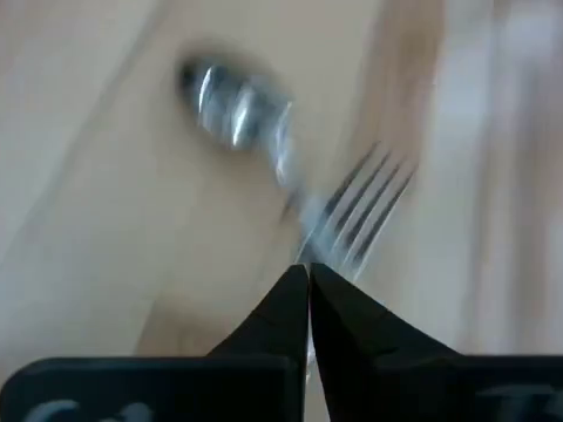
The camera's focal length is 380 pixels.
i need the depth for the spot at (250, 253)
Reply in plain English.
The photo places the spot at (250, 253) at a depth of 13.5 centimetres.
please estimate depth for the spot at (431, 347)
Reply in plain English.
The spot at (431, 347) has a depth from the camera of 6.0 centimetres.
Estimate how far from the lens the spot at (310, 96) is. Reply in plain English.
The z-distance from the camera to the spot at (310, 96) is 16.6 centimetres.
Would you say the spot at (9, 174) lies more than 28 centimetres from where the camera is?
no
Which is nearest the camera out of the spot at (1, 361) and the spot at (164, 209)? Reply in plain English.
The spot at (1, 361) and the spot at (164, 209) differ in depth, and the closer of them is the spot at (1, 361).
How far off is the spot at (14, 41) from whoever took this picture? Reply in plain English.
The spot at (14, 41) has a depth from the camera of 12.6 centimetres.
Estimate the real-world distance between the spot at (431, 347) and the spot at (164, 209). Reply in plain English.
The straight-line distance between the spot at (431, 347) and the spot at (164, 209) is 9.5 centimetres.
